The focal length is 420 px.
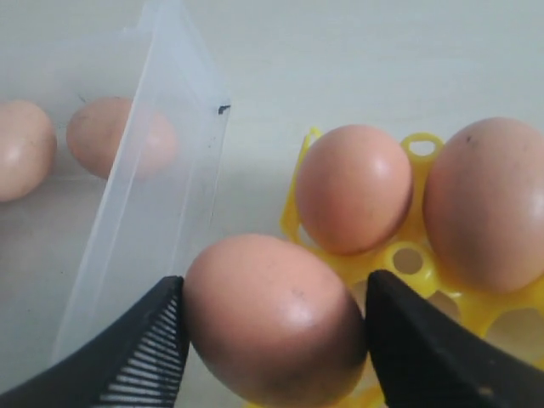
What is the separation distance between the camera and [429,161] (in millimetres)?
149

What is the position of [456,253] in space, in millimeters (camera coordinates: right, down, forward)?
(58, 20, 130)

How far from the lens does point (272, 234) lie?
20.4cm

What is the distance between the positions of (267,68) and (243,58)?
2.0cm

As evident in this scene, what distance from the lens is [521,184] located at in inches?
4.73

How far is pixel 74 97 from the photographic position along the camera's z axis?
235 mm

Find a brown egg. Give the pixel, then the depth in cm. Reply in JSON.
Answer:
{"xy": [272, 326], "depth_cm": 9.6}

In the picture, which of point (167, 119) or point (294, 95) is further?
point (294, 95)

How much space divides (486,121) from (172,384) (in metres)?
0.12

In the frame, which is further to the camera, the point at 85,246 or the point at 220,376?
the point at 85,246

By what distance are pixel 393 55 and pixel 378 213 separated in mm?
141

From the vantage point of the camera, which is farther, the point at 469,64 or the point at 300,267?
the point at 469,64

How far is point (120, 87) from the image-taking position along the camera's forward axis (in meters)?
0.22

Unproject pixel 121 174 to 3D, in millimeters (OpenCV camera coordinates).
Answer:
(-55, -5, 156)

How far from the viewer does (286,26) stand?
0.893 feet

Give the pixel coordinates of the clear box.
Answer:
(140, 178)

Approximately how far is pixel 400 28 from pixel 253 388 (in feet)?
0.73

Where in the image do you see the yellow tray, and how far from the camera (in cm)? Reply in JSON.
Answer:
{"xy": [410, 259], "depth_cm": 13.9}

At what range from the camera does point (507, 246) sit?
12.2cm

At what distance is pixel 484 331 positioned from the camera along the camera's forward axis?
0.13 m
